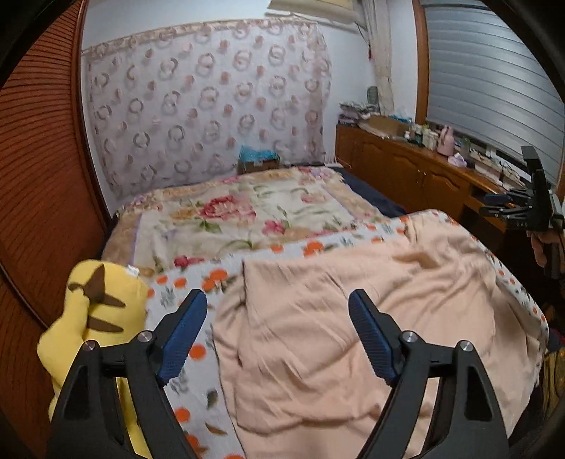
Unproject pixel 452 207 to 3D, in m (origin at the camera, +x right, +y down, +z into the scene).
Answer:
(1.150, -0.196, 1.073)

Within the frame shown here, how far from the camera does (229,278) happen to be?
0.980 ft

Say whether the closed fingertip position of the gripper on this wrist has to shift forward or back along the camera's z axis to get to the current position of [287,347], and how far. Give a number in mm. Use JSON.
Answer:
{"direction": "forward", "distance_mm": 85}

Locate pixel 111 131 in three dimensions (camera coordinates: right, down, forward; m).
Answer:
(-1.414, -0.902, 1.296)

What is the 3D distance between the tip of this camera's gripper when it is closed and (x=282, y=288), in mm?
154

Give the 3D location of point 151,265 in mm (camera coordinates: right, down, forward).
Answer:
(-438, 97, 665)

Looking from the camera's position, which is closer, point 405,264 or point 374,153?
point 405,264

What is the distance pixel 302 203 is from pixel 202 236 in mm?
497

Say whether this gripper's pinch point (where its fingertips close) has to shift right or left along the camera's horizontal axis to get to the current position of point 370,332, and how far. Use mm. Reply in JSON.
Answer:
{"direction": "right", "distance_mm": 40}

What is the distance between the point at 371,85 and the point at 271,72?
117.2 cm

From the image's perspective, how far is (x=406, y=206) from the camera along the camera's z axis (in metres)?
1.49

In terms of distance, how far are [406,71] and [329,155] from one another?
128.2 cm

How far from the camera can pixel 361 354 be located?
0.20 meters

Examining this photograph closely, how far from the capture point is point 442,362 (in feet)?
0.17

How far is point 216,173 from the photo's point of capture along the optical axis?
1.91 meters

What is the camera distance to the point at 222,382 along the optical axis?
0.18 metres

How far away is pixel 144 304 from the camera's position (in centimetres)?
41.3

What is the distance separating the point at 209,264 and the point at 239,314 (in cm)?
10.3

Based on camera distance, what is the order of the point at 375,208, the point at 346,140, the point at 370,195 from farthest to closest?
the point at 346,140 > the point at 370,195 > the point at 375,208

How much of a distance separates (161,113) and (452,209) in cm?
230.1

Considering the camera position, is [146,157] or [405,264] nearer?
[405,264]

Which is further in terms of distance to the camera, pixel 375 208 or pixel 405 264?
pixel 375 208

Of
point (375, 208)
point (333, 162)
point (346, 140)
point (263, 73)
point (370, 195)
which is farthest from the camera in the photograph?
point (333, 162)

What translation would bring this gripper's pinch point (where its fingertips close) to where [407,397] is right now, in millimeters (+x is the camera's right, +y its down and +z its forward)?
(38, 12, -89)

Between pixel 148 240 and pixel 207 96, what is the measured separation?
55.09 inches

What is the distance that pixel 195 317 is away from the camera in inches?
3.71

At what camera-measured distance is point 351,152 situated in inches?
77.67
